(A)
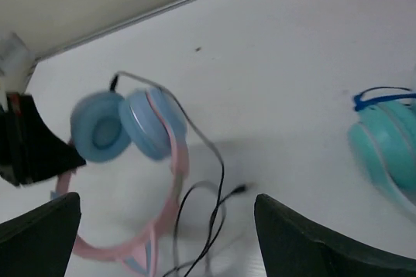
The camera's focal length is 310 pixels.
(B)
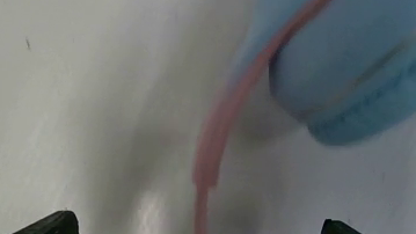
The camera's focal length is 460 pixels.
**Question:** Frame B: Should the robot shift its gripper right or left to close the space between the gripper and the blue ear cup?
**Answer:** right

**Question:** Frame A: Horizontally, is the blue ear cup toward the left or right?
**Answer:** left

